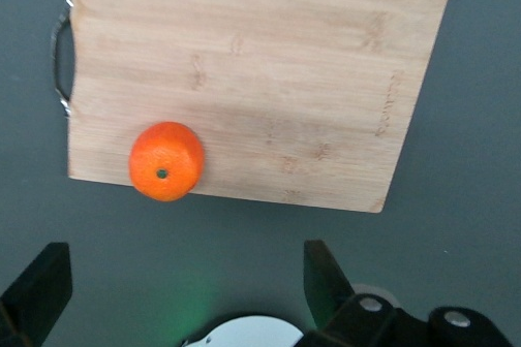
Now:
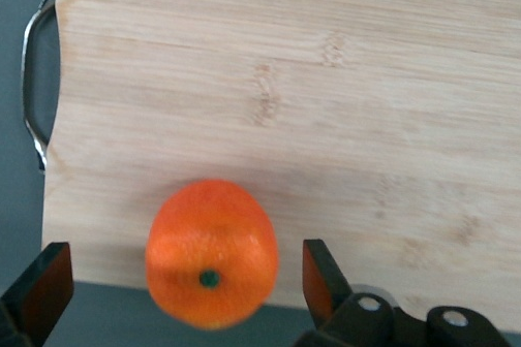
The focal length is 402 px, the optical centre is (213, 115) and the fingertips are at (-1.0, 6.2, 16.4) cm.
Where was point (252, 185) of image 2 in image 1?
[192, 125]
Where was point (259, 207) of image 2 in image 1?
[196, 137]
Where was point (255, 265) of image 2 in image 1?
[186, 167]
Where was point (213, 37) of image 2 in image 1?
[165, 38]
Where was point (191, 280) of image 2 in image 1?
[152, 174]
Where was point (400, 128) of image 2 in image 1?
[279, 91]
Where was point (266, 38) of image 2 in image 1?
[196, 39]
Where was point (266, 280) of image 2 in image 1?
[192, 174]
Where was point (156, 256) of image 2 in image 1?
[134, 163]
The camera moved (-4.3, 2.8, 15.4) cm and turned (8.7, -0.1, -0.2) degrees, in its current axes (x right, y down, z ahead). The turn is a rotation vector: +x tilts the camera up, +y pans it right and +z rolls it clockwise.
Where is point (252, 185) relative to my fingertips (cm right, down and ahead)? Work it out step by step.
In image 1: (192, 125)
Lens distortion: small
With the camera's turn undone = (192, 125) rotated by (-8.7, 0.1, 0.2) degrees = (192, 187)
Disparity in x = 192 - 252 = -60 px
Pixels from centre = 192 - 213 = -21 px
Depth = (focal length × move right - pixels from centre × move ahead) / disparity = (402 × (-4.3) - (-21) × 15.4) / (-60) = (-1728.6 - (-323.4)) / (-60) = -1405.2 / (-60) = 23.4 cm
Right of the camera = (x - centre x) × depth / focal length = (252 - 213) × 23.4 / 402 = 2.3 cm
Down from the camera = (y - centre y) × depth / focal length = (185 - 115) × 23.4 / 402 = 4.1 cm
Offset = (right, down, depth) - fingertips = (2.3, 4.1, 23.4) - (-1.0, 6.2, 16.4) = (3.3, -2.1, 7.0) cm
Is that point where the fingertips would close? no
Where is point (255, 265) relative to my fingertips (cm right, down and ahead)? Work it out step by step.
In image 1: (186, 167)
Lens distortion: small
With the camera's turn undone = (186, 167) rotated by (-8.7, 0.1, 0.2) degrees = (186, 231)
Disparity in x = 186 - 255 = -69 px
Pixels from centre = 186 - 213 = -27 px
Depth = (focal length × move right - pixels from centre × move ahead) / disparity = (402 × (-4.3) - (-27) × 15.4) / (-69) = (-1728.6 - (-415.8)) / (-69) = -1312.8 / (-69) = 19.0 cm
Right of the camera = (x - centre x) × depth / focal length = (255 - 213) × 19.0 / 402 = 2.0 cm
Down from the camera = (y - centre y) × depth / focal length = (265 - 115) × 19.0 / 402 = 7.1 cm
Offset = (right, down, depth) - fingertips = (2.0, 7.1, 19.0) - (-1.0, 6.2, 16.4) = (3.0, 0.9, 2.6) cm
Is that point where the fingertips would close? no
